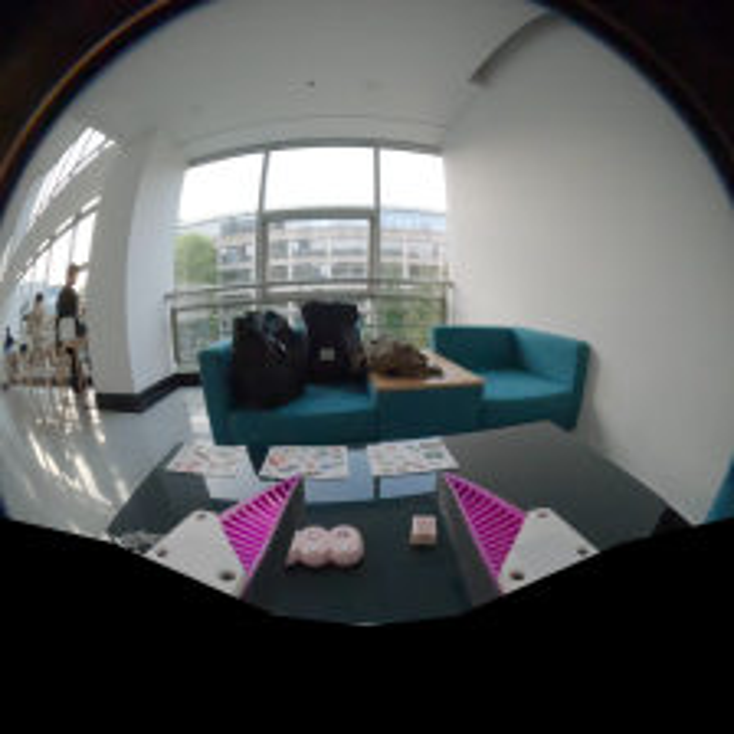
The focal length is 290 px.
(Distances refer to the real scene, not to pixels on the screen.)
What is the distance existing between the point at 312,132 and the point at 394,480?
363.1cm

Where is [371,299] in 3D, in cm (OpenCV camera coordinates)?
(4.7, -72.7, 309.4)

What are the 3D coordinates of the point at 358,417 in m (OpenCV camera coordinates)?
(-0.034, 0.197, 1.085)

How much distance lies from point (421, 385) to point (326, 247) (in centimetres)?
249.4

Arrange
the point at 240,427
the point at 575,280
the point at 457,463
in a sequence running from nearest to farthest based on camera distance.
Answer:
the point at 457,463
the point at 240,427
the point at 575,280

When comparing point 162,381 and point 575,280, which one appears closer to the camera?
point 575,280

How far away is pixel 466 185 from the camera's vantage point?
92.10 inches

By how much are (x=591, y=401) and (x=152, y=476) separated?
5.979ft

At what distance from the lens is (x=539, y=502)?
1.514 ft

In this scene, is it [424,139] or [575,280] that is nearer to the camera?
[575,280]

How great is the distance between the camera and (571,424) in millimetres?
1252

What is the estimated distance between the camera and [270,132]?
2371 millimetres

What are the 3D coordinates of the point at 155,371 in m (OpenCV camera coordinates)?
(-2.306, 0.064, 2.485)

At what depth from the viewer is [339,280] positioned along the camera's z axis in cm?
303.6

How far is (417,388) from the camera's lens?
1.081 meters

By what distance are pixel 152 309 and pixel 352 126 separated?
3.053 meters

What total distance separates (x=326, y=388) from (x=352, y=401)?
0.235 metres

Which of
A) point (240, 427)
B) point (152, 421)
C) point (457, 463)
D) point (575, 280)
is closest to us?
point (457, 463)

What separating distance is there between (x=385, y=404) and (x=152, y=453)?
5.341ft

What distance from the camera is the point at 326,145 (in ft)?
8.694

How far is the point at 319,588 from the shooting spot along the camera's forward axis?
314mm

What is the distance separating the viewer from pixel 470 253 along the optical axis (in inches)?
98.96
